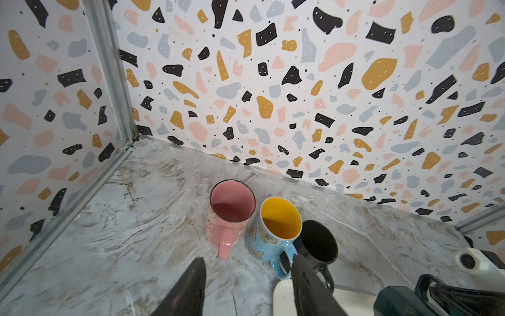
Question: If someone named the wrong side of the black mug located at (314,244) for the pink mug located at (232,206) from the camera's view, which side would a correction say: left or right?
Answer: left

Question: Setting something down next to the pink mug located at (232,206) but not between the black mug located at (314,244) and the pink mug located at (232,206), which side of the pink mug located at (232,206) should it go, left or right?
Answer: left

